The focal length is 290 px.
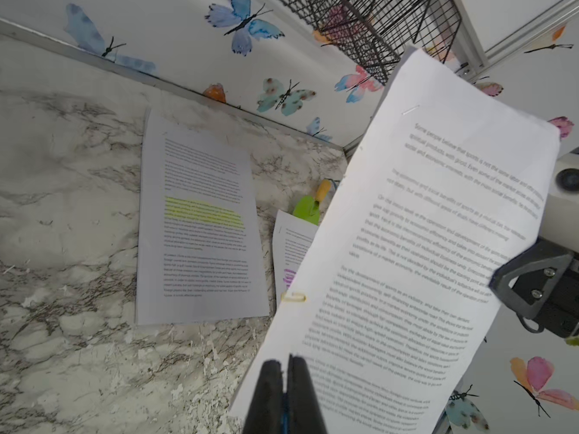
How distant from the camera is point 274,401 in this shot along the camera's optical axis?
7.4cm

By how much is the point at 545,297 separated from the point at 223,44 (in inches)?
20.77

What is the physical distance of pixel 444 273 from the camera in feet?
0.740

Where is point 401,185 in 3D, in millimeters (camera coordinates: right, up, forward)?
(80, 21, 213)

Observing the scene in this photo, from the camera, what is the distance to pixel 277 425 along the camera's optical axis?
2.70 inches

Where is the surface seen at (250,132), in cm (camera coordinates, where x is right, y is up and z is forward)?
(-8.4, 17.0, 61.6)

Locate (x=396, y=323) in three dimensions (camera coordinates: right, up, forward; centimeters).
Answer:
(8.2, -7.7, 23.3)

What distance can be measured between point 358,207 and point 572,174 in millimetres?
184

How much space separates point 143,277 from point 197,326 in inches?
3.70

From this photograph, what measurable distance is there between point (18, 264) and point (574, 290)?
1.651 ft

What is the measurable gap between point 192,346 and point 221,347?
0.142 feet

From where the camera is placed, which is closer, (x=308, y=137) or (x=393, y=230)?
(x=393, y=230)

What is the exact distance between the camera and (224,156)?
1.752 ft

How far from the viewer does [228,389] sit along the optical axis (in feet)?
1.271

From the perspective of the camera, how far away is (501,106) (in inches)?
8.12

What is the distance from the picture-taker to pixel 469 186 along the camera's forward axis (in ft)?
0.698

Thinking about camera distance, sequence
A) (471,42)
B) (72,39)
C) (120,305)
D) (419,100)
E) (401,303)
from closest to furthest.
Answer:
(419,100)
(401,303)
(120,305)
(72,39)
(471,42)

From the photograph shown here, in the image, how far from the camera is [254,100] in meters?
0.638

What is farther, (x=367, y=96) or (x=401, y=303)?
(x=367, y=96)

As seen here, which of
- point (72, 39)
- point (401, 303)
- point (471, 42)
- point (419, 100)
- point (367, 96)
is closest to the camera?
point (419, 100)

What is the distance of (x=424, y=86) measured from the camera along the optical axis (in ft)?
0.659

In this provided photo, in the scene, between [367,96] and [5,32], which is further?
[367,96]

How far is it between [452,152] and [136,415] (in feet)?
1.238
